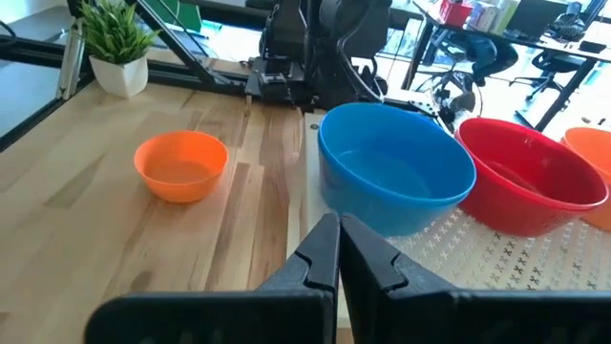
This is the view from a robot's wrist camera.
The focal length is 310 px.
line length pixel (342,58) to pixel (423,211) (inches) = 9
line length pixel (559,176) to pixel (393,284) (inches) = 12
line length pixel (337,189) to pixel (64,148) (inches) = 17
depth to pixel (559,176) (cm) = 27
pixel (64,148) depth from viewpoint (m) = 0.44
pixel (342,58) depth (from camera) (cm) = 37
